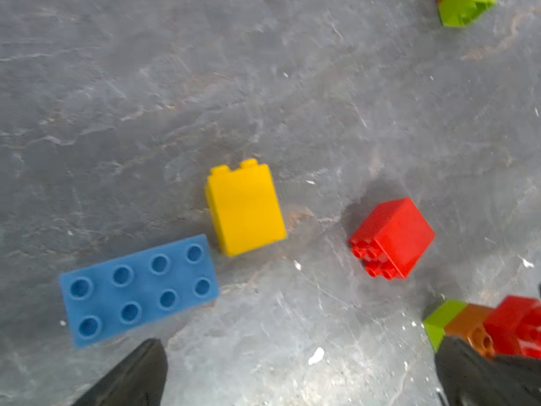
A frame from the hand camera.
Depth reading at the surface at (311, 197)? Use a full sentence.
In camera coordinates, the surface at (311, 197) has a depth of 198 mm.

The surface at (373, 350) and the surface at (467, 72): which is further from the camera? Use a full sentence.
Checking the surface at (373, 350) against the surface at (467, 72), the farther from the camera turns out to be the surface at (467, 72).

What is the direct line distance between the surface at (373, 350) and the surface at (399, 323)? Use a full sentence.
A string stretched from the surface at (373, 350) to the surface at (399, 323) would measure 28 mm.

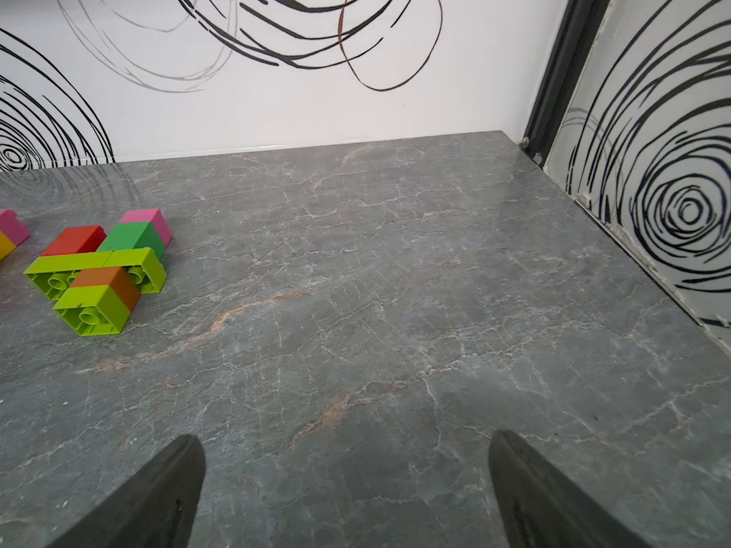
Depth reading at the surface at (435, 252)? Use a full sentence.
In camera coordinates, the surface at (435, 252) has a depth of 285 mm.

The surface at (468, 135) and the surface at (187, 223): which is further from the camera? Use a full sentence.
Checking the surface at (468, 135) against the surface at (187, 223), the farther from the camera turns out to be the surface at (468, 135).

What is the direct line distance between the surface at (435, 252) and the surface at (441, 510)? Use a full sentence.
A string stretched from the surface at (435, 252) to the surface at (441, 510) would measure 184 mm.

